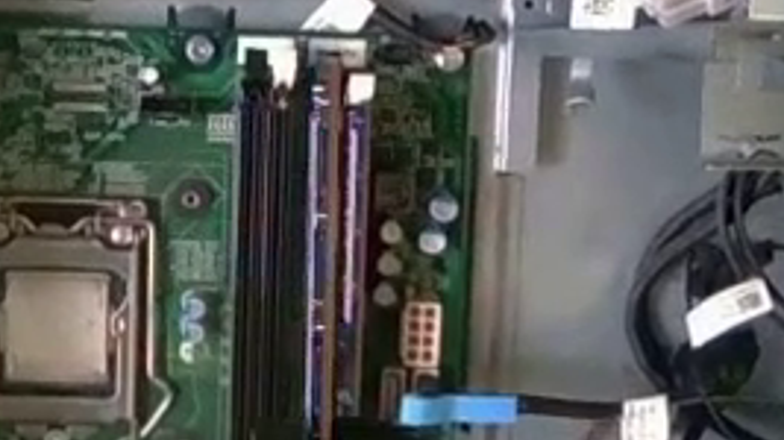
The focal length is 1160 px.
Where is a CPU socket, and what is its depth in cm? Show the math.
Location: (66, 265)
Opposite edges: (64, 198), (64, 423)
Span in pixels = 423 - 198 = 225 px
Actual span ~ 6.6 cm
Distance = focal length * actual span / span in pixels = 1160 * 6.6 / 225 = 34.0 cm
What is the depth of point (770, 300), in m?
0.313
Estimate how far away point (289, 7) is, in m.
0.343
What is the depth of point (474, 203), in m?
0.352
